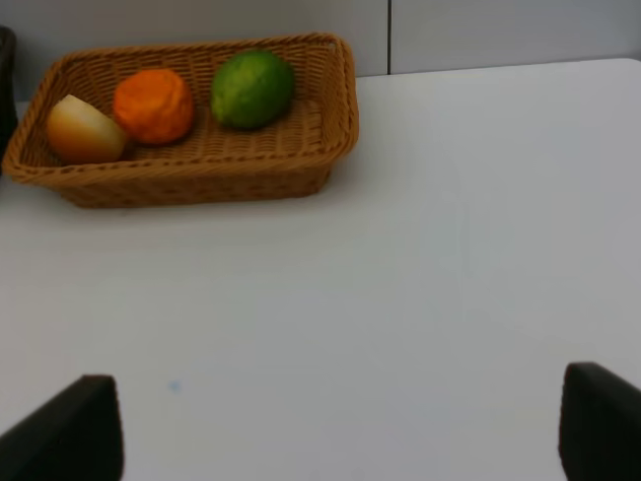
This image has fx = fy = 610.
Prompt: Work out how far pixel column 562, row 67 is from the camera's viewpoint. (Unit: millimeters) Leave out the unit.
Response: 688

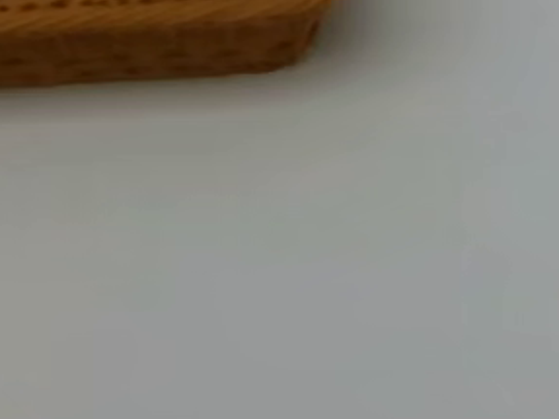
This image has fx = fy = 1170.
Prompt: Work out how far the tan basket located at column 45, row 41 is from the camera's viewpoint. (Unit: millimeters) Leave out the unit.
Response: 509

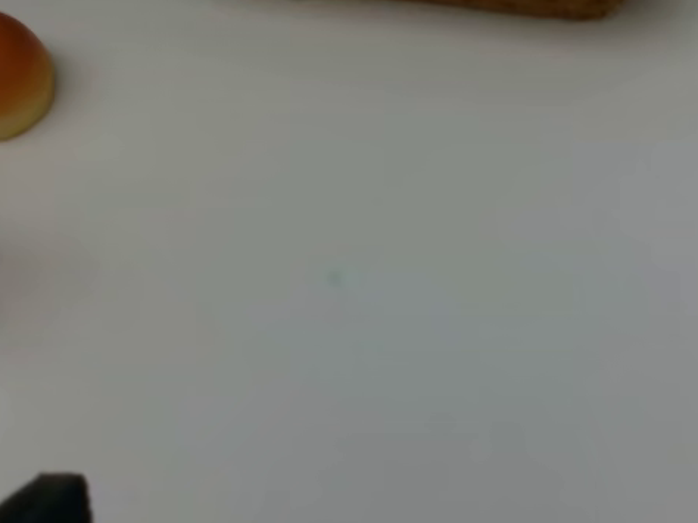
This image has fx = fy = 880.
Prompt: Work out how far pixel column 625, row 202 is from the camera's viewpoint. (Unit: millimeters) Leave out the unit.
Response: 425

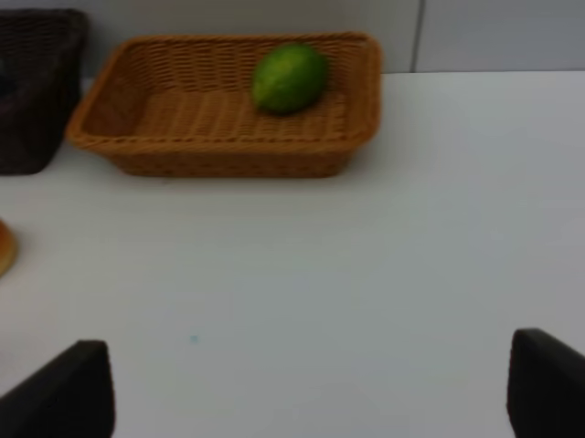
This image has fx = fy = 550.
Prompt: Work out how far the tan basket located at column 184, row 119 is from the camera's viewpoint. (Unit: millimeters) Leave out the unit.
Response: 621

